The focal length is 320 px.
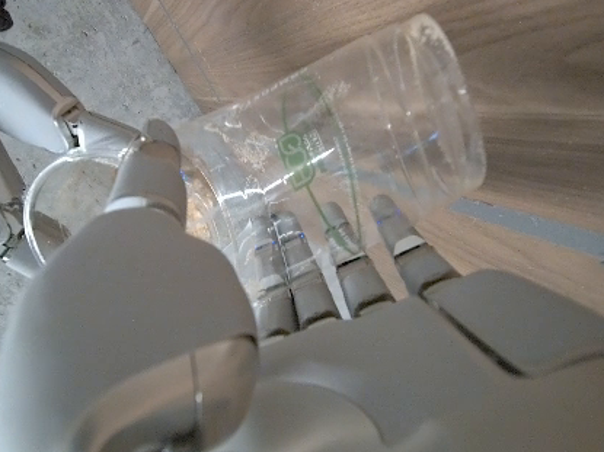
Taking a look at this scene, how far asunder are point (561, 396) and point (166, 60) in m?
0.859

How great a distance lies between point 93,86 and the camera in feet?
2.217

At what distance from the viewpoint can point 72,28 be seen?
0.632 m

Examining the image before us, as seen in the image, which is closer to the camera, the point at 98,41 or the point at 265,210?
the point at 265,210

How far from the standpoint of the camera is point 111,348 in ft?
0.136

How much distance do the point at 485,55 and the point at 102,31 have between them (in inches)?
30.33

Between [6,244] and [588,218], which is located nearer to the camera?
[6,244]

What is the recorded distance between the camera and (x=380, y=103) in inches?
5.09

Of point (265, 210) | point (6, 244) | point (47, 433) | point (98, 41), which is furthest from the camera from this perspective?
point (98, 41)

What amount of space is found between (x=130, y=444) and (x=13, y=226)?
7.22 inches

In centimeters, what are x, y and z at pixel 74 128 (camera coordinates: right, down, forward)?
(-12.4, -4.9, 16.4)

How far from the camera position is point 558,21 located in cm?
14.8

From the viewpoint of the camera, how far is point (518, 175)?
20.9cm

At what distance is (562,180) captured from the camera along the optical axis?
19.0 cm

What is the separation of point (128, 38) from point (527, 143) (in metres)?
0.784

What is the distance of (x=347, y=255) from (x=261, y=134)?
0.179 feet

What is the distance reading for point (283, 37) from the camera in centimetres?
30.8

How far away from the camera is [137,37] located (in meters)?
0.695

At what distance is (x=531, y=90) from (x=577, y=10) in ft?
0.117

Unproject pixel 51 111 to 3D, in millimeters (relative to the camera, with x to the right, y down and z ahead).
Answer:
(-131, -55, 157)

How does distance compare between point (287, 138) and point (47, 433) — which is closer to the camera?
point (47, 433)

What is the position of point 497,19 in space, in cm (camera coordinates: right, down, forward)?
(8.8, -8.7, 16.4)

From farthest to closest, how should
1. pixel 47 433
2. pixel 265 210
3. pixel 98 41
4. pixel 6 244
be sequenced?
pixel 98 41 > pixel 6 244 > pixel 265 210 > pixel 47 433
